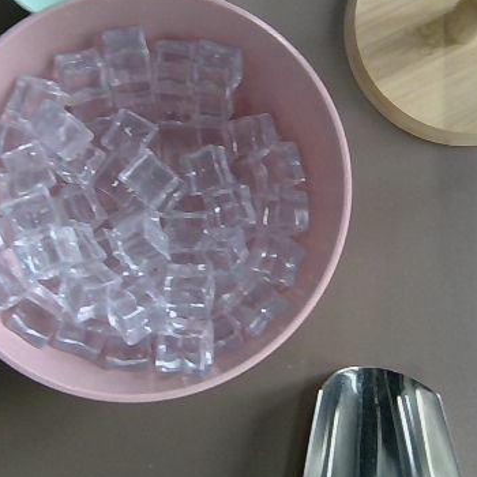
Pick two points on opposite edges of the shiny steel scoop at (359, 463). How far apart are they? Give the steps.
True size ≈ 8.9 cm
Edge pixels: (305, 463), (455, 463)
Size in pixels = 455 − 305 = 150 px
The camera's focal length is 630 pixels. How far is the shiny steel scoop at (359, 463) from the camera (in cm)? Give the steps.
Depth = focal length × true size / size in pixels = 630 × 8.9 / 150 = 37.4 cm
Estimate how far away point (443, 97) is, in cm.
40.1
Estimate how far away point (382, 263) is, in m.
0.397
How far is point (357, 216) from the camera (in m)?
0.401
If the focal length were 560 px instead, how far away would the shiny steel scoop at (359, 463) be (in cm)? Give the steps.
Depth = focal length × true size / size in pixels = 560 × 8.9 / 150 = 33.2 cm
